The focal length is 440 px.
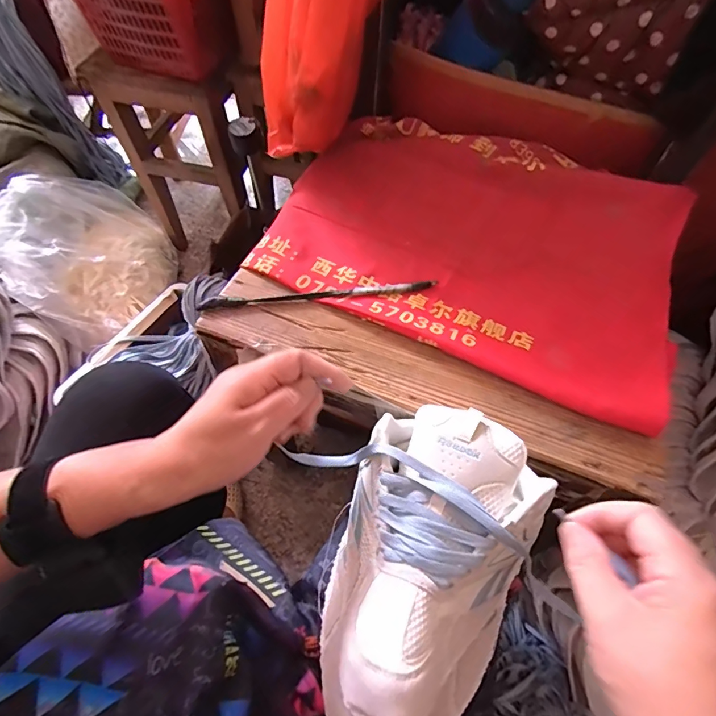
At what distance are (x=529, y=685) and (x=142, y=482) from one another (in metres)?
0.616

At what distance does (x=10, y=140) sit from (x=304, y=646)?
3.787 feet

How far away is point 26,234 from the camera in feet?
2.687

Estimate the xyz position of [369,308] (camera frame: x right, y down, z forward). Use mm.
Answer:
(11, -47, 428)

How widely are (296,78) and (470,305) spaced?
28.4cm

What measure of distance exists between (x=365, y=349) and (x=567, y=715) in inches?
22.09

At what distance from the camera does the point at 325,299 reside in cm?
43.9

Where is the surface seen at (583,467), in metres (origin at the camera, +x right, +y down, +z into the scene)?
(0.185, 0.090, 0.363)

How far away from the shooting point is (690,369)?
606mm

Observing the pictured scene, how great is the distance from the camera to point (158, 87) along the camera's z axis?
2.383 feet

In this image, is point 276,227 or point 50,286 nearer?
point 276,227

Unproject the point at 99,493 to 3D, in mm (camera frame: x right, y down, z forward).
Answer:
(-155, 81, 266)

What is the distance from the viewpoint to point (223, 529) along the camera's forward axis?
15.90 inches

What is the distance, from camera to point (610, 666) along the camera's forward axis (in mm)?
215

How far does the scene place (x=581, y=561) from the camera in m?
0.252

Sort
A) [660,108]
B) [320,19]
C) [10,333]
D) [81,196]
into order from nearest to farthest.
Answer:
1. [320,19]
2. [660,108]
3. [10,333]
4. [81,196]

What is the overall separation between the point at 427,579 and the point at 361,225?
362mm

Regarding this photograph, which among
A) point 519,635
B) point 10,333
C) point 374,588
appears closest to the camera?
point 374,588

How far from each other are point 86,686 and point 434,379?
0.332 metres

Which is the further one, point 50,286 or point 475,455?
point 50,286

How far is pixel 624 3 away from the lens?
1.301 ft

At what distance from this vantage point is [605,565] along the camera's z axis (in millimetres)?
242
